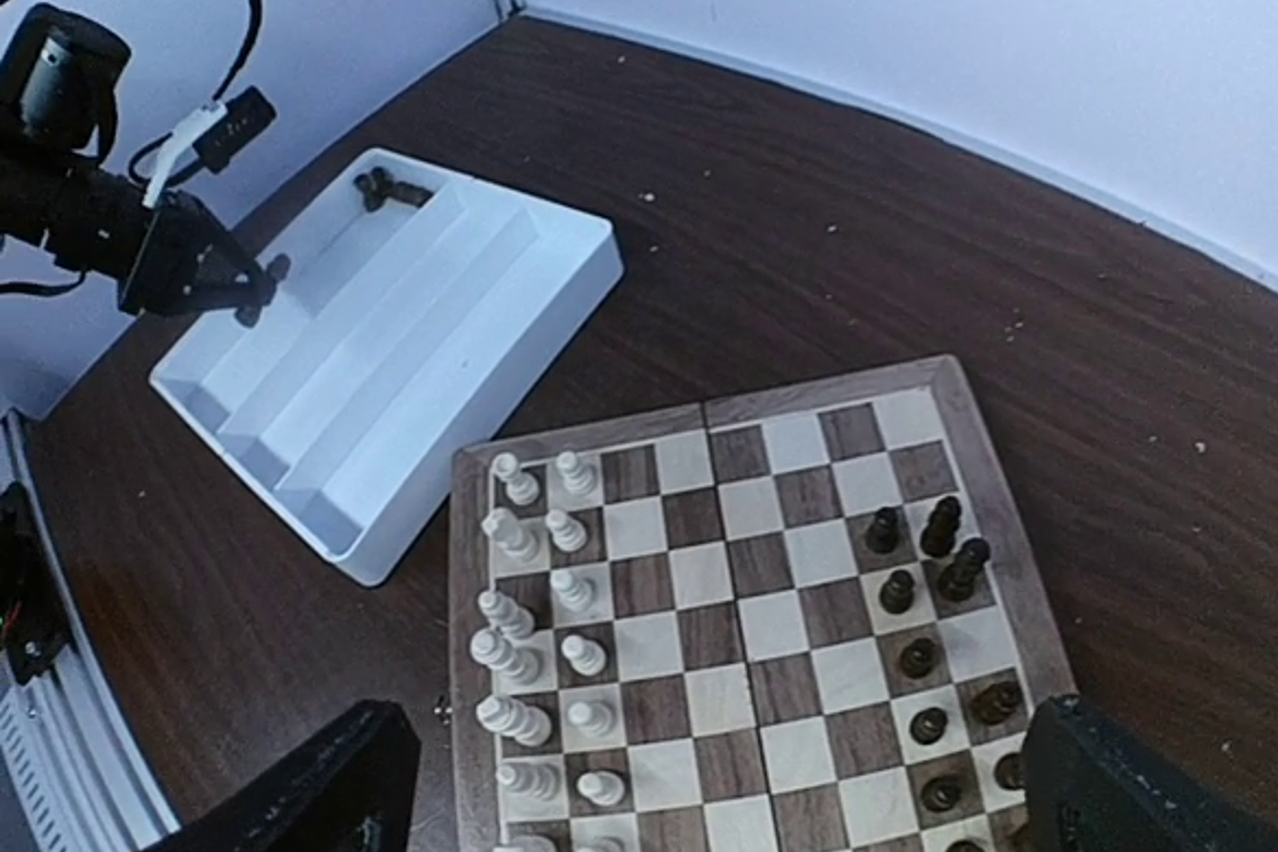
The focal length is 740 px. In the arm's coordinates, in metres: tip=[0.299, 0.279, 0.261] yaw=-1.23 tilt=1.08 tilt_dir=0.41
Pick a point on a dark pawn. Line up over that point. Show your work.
Dark pawn: at (940, 538)
Spot straight below the gripper: (792, 820)
Error right in the image ≈ 0.072 m
Error up in the image ≈ 0.118 m
Image right, in the arm's axes = (cos(yaw), sin(yaw)) = (cos(-1.23), sin(-1.23)) = (0.334, -0.942)
Image up, in the arm's axes = (-sin(yaw), cos(yaw)) = (0.942, 0.334)
Move = error right × image right + error up × image up = 0.072 × (0.334, -0.942) + 0.118 × (0.942, 0.334) = (0.135, -0.028) m
Target = tip + move = (0.299, 0.279) + (0.135, -0.028) = (0.434, 0.251) m
Length of the move = √(0.135² + (-0.028)²) = 0.138 m
Lined up before moving (within 0.02 m)? 0.138 ≥ 0.02, so no
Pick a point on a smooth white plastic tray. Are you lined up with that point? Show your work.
Smooth white plastic tray: at (416, 322)
Spot straight below the gripper: (792, 820)
Error right in the image ≈ -0.222 m
Error up in the image ≈ 0.286 m
Image right, in the arm's axes = (cos(yaw), sin(yaw)) = (cos(-1.23), sin(-1.23)) = (0.334, -0.942)
Image up, in the arm's axes = (-sin(yaw), cos(yaw)) = (0.942, 0.334)
Move = error right × image right + error up × image up = -0.222 × (0.334, -0.942) + 0.286 × (0.942, 0.334) = (0.195, 0.305) m
Target = tip + move = (0.299, 0.279) + (0.195, 0.305) = (0.494, 0.584) m
Length of the move = √(0.195² + 0.305²) = 0.362 m
Lined up (within 0.02 m)? 0.362 ≥ 0.02, so no
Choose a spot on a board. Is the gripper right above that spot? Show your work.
Board: at (765, 752)
Spot straight below the gripper: (792, 820)
Error right in the image ≈ -0.011 m
Error up in the image ≈ 0.031 m
Image right, in the arm's axes = (cos(yaw), sin(yaw)) = (cos(-1.23), sin(-1.23)) = (0.334, -0.942)
Image up, in the arm's axes = (-sin(yaw), cos(yaw)) = (0.942, 0.334)
Move = error right × image right + error up × image up = -0.011 × (0.334, -0.942) + 0.031 × (0.942, 0.334) = (0.026, 0.021) m
Target = tip + move = (0.299, 0.279) + (0.026, 0.021) = (0.325, 0.300) m
Length of the move = √(0.026² + 0.021²) = 0.033 m
Lined up (within 0.02 m)? 0.033 ≥ 0.02, so no
